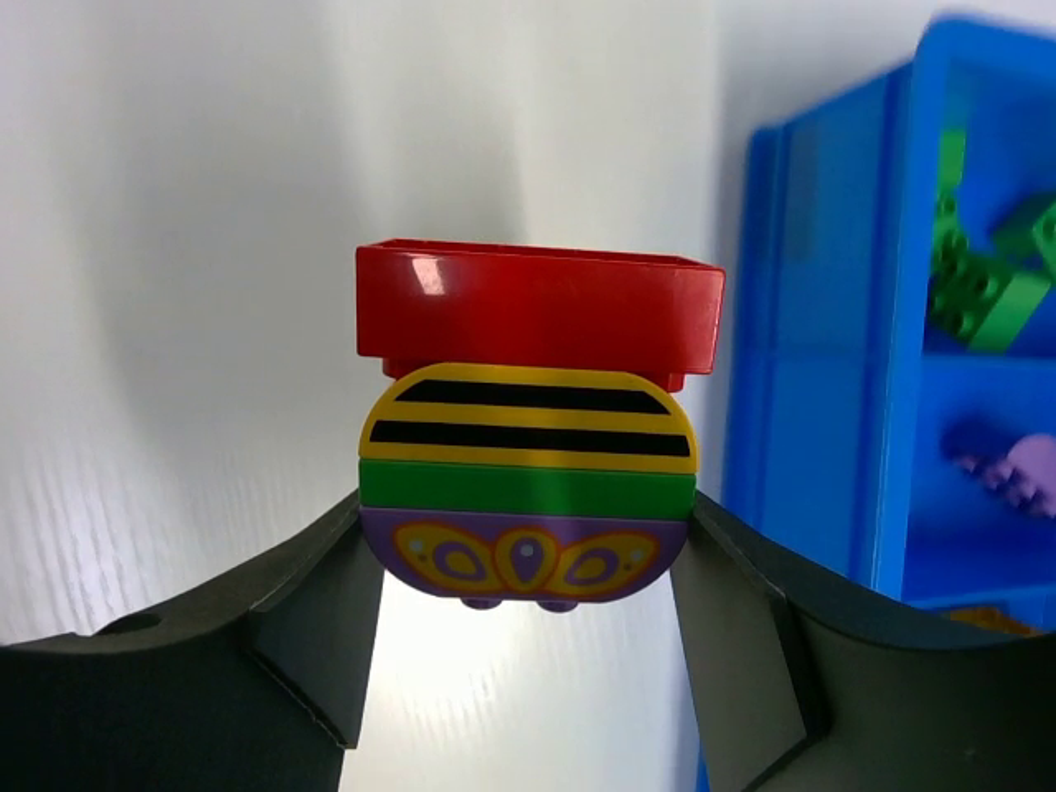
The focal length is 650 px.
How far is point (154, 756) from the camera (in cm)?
5.7
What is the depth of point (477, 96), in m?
0.21
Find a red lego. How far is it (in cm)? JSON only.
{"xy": [434, 301], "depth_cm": 11.0}
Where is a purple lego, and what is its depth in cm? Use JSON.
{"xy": [485, 560], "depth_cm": 12.3}
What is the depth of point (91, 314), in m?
0.19
